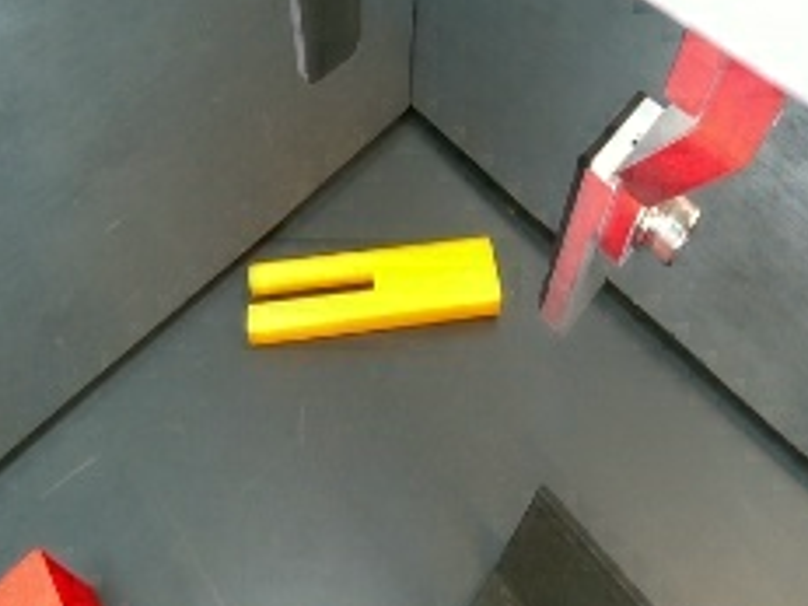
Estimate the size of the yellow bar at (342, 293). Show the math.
Real size: about 15.4 cm
Endpoints: (249, 305), (499, 274)
Apparent size = sqrt((499 - 249)^2 + (305 - 274)^2) = 252 px
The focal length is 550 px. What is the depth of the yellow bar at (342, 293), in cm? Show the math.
Depth = focal length * real size / apparent size = 550 * 15.4 / 252 = 33.6 cm
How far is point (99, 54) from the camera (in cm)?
30.1
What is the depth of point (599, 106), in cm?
34.2
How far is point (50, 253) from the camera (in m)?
0.294
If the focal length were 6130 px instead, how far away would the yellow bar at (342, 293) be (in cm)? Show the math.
Depth = focal length * real size / apparent size = 6130 * 15.4 / 252 = 374.6 cm
